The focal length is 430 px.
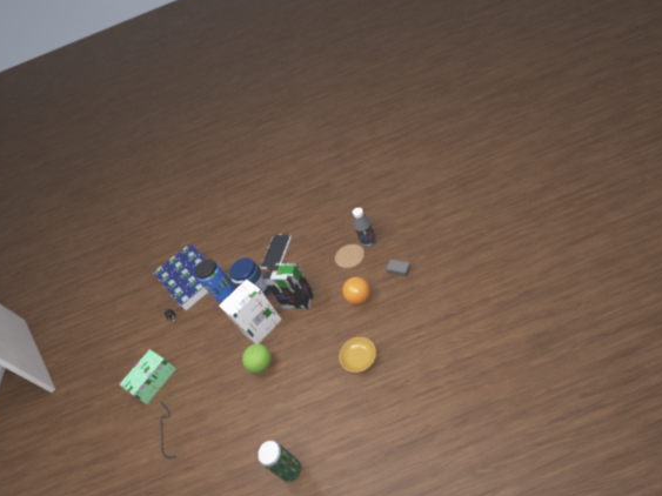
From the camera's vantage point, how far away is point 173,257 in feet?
5.338

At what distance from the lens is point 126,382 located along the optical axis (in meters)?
1.262

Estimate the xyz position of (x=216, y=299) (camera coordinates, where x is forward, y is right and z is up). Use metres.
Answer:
(1.423, -0.372, -0.166)

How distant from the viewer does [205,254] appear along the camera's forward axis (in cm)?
163.6

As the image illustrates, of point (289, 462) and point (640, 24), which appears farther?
point (640, 24)

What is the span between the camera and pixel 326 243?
4.848 ft

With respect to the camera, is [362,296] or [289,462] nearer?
[289,462]

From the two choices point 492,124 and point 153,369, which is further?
point 492,124

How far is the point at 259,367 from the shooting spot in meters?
1.180

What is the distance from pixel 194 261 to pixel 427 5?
2099 millimetres

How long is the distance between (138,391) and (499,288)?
104.1cm

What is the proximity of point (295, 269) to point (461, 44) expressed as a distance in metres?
1.588

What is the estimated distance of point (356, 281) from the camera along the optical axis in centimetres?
123.8

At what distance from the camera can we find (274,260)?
1490mm

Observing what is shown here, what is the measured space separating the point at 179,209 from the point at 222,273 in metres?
0.640

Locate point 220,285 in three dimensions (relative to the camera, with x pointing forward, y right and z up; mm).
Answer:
(1381, -350, -117)

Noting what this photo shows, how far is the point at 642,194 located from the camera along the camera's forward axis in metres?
1.215
